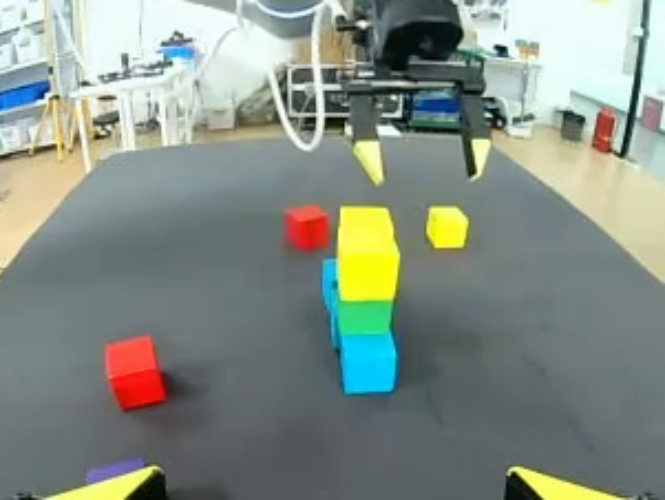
Prompt: How wide is the yellow cube located at (370, 259) where the fingers would close on it?
Response: approx. 31 mm

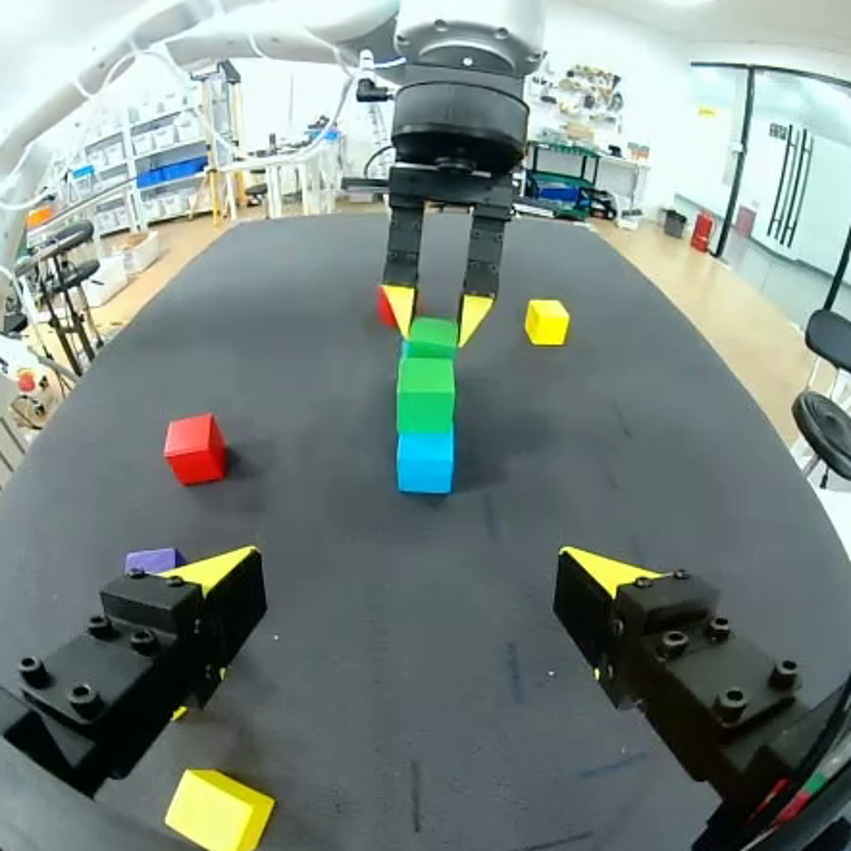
Prompt: How wide is the green cube located at (426, 378) where the fingers would close on it?
Response: approx. 29 mm

